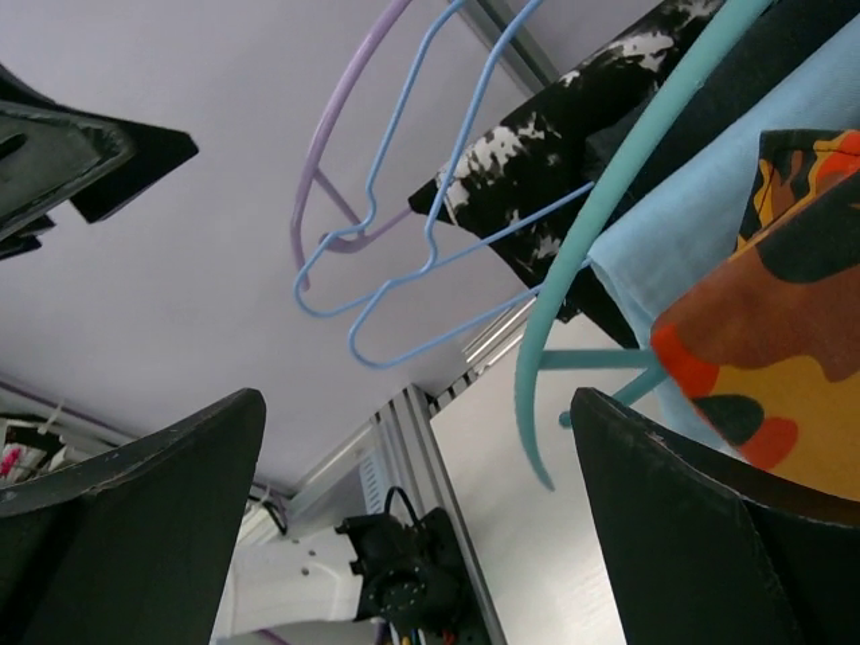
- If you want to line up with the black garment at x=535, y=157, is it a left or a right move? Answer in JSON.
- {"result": "right"}
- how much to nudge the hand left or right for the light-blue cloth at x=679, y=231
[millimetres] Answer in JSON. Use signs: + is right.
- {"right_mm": 132}
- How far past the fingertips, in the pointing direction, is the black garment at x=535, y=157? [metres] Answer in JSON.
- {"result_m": 0.212}
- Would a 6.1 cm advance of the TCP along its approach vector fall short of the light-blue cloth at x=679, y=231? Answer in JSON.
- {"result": true}
